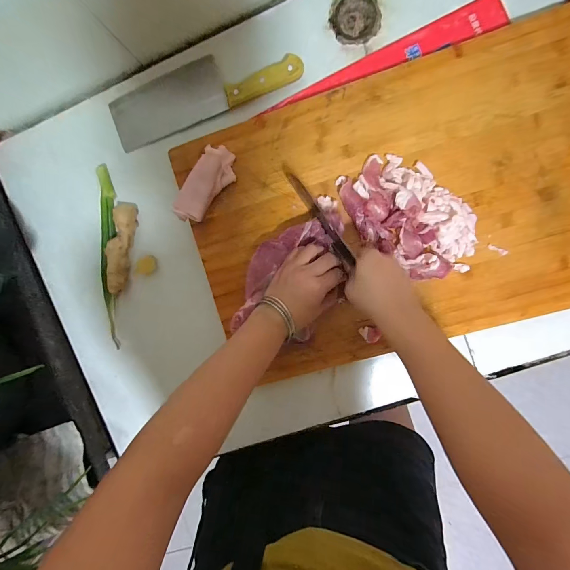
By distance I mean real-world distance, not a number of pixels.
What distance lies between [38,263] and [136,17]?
1.298ft

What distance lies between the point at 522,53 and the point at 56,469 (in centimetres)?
85.4

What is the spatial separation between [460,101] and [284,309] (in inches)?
13.77

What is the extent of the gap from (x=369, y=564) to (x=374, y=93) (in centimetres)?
56.9

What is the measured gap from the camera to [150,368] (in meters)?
0.53

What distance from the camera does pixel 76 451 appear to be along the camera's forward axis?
49.3 cm

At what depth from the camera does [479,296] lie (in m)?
0.44

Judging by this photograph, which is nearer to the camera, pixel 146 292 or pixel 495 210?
pixel 495 210

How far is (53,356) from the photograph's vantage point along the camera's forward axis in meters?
0.51

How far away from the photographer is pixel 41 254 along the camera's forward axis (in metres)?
0.53

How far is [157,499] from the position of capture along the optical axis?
25.8 cm

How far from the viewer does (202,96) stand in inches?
19.63

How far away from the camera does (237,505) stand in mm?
540

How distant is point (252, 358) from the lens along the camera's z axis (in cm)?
36.2

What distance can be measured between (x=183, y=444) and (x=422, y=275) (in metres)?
0.35

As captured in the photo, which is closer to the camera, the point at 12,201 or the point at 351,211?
the point at 351,211

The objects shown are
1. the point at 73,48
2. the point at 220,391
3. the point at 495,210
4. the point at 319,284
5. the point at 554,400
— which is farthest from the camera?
the point at 554,400

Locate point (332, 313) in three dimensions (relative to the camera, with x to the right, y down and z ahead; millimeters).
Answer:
(69, 41, 471)

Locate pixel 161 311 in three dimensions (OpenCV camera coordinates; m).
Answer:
(-0.199, 0.043, 0.521)

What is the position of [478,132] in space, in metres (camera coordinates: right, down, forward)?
(0.252, -0.198, 0.420)

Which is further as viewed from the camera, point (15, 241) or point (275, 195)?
point (15, 241)

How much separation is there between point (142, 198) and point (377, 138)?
36.0 centimetres

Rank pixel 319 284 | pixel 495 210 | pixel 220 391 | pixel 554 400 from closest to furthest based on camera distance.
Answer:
pixel 220 391 → pixel 319 284 → pixel 495 210 → pixel 554 400
